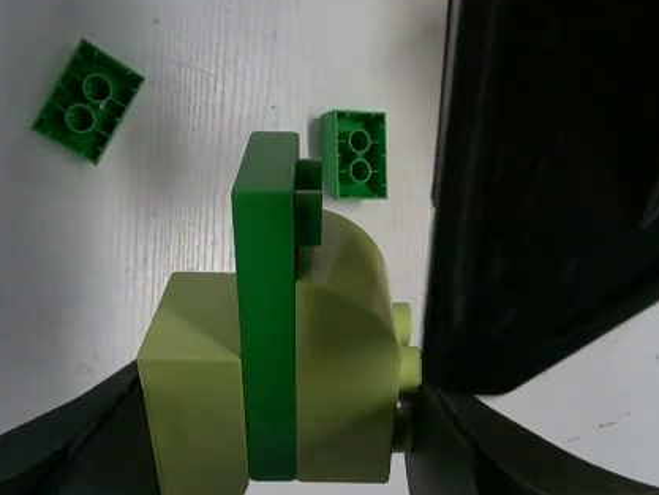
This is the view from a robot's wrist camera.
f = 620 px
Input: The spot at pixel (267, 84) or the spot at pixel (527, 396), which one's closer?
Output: spot at pixel (267, 84)
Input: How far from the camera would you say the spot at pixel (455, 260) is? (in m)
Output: 0.076
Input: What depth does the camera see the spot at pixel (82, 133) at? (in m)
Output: 0.280
